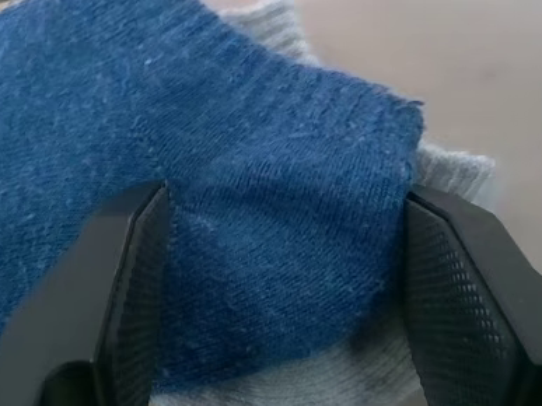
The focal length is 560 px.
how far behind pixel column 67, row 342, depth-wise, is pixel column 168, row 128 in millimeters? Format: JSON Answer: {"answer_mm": 43}
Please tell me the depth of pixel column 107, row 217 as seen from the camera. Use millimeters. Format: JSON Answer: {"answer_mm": 81}
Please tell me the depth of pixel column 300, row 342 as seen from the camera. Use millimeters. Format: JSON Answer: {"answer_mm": 90}
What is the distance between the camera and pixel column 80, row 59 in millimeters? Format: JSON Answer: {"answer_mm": 107}
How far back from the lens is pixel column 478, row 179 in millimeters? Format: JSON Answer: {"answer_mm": 100}
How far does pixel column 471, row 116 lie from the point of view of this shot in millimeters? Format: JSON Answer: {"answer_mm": 109}
